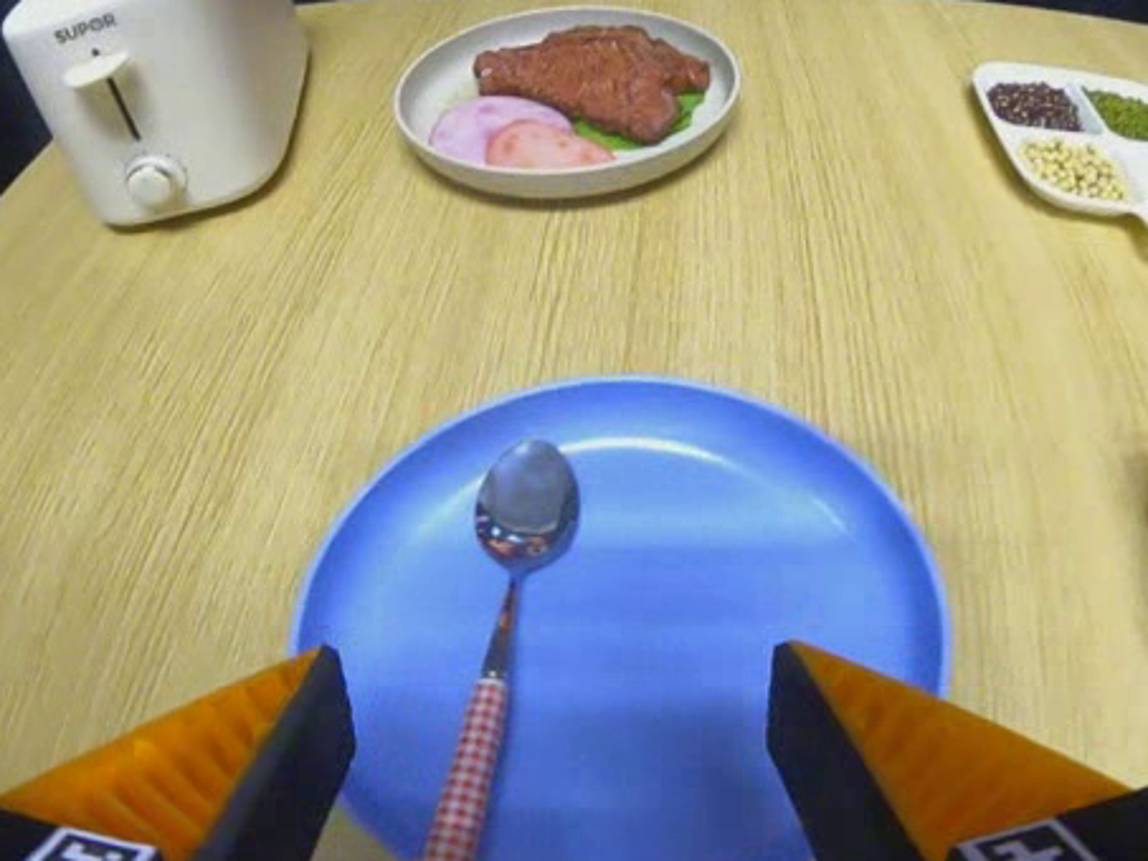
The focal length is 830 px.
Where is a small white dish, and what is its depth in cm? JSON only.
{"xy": [432, 89], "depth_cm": 48.9}
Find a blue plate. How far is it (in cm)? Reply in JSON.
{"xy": [748, 545], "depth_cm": 26.5}
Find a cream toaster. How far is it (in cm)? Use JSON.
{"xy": [163, 56], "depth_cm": 35.8}
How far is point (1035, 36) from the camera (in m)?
0.516
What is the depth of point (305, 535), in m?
0.290
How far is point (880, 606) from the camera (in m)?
0.238
